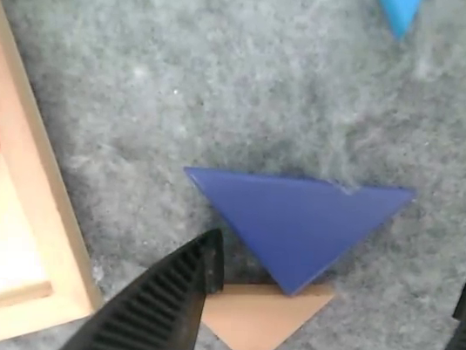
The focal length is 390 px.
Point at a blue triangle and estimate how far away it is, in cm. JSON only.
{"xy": [298, 224], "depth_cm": 11.2}
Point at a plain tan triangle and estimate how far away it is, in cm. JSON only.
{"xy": [251, 317], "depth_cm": 11.8}
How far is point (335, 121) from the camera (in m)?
0.116
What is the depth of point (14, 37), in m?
0.111
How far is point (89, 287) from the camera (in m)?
0.118
